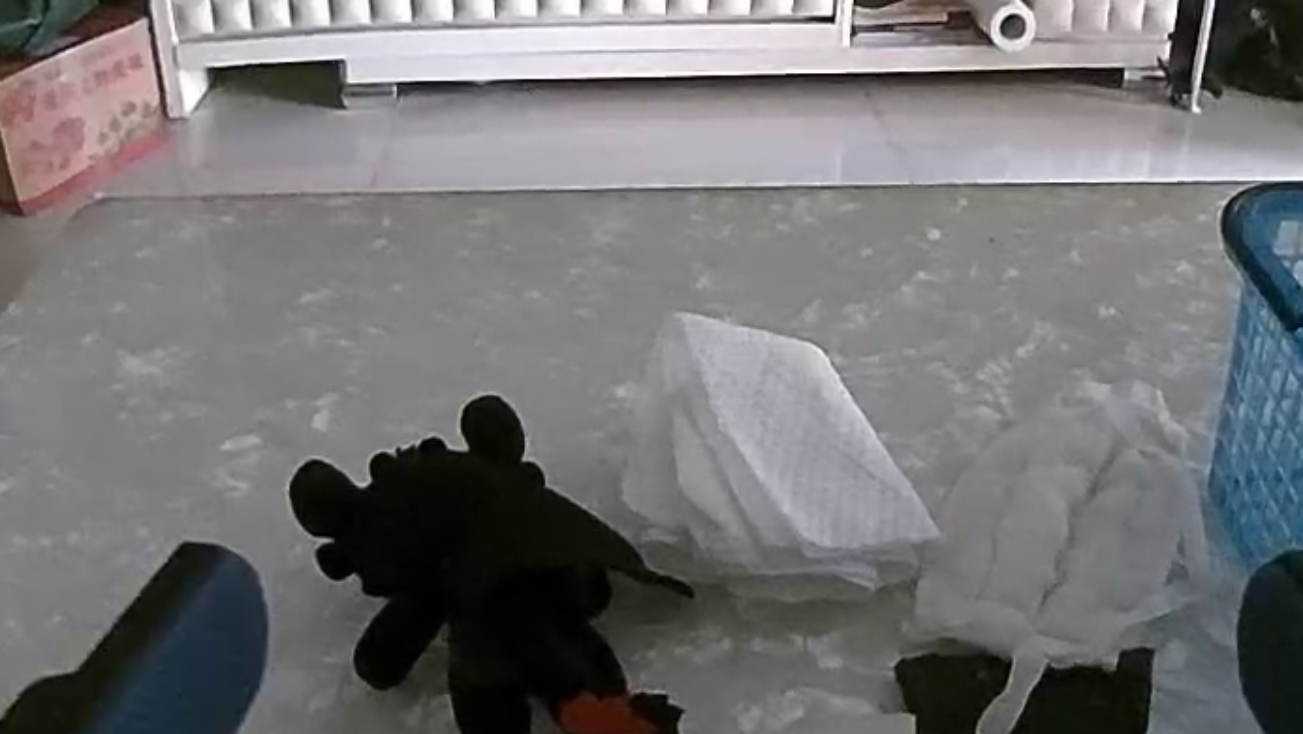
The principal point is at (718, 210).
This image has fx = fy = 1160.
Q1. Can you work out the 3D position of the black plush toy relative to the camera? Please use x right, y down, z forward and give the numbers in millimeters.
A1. -84, 116, 351

